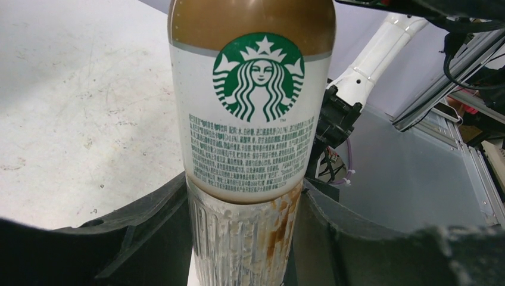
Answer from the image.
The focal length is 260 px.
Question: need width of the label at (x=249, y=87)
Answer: 4.5 cm

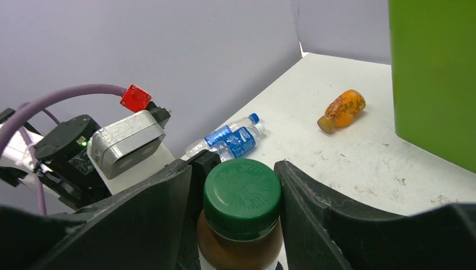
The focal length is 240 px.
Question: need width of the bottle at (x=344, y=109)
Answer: 6.7 cm

